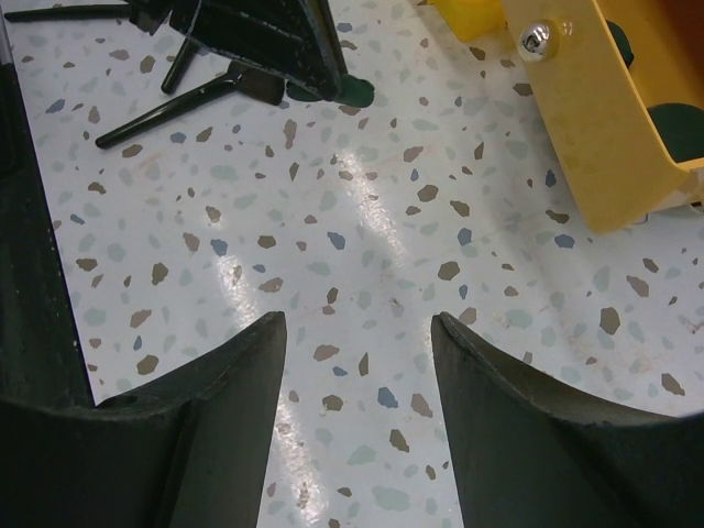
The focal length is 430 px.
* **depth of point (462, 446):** 11 centimetres
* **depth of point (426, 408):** 33 centimetres
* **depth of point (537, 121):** 39 centimetres
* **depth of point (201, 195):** 39 centimetres
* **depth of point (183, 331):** 36 centimetres
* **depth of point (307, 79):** 22 centimetres
